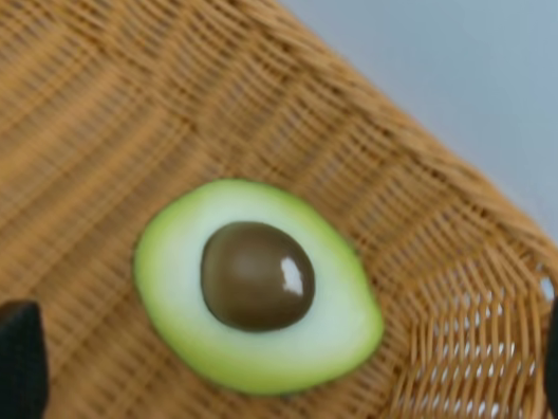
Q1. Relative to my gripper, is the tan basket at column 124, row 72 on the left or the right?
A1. I'd say left.

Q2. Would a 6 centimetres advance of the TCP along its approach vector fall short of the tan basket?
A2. yes

